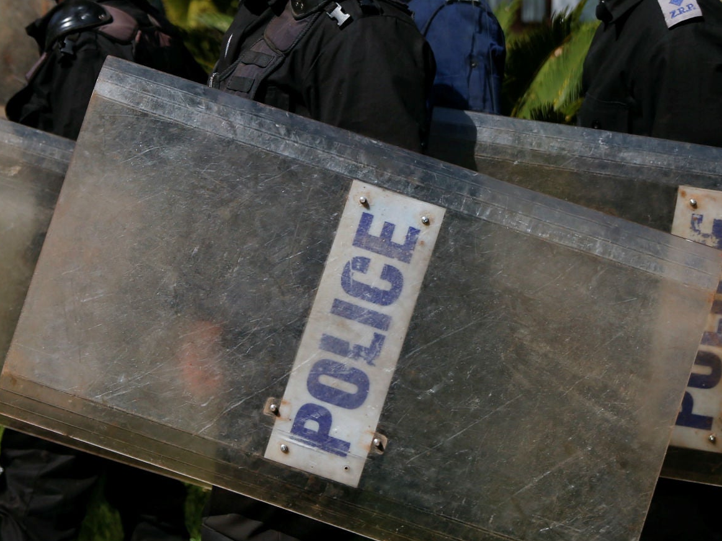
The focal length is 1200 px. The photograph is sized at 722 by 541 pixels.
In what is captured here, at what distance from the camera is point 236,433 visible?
6.73 ft

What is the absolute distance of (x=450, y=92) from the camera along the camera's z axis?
308 cm

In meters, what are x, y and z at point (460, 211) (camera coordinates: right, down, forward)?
(0.16, -0.10, 2.01)

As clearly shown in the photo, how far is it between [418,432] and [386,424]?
0.18 feet

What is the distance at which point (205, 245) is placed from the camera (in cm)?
201

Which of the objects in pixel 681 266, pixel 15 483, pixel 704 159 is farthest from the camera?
pixel 15 483

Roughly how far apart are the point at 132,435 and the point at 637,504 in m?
0.86

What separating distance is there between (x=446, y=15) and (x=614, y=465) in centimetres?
157

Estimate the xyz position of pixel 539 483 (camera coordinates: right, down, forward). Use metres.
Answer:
(0.30, 0.36, 2.07)

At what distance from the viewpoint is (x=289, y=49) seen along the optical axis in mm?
2285

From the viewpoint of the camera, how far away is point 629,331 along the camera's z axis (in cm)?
201

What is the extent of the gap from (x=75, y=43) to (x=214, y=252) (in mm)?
1344

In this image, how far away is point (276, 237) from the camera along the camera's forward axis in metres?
2.01

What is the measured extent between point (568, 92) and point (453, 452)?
9.05 feet

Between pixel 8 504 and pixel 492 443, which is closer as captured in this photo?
pixel 492 443

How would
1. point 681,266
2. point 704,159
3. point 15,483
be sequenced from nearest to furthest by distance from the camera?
point 681,266 → point 704,159 → point 15,483

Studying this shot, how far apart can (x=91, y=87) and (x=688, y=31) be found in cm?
147

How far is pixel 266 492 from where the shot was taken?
209cm

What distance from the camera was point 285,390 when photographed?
2.04m

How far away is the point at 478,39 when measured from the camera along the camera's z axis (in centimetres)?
320

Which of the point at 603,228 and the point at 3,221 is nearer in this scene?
the point at 603,228

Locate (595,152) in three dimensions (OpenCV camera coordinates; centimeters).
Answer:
(46, -23, 241)

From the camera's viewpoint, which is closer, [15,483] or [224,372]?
[224,372]
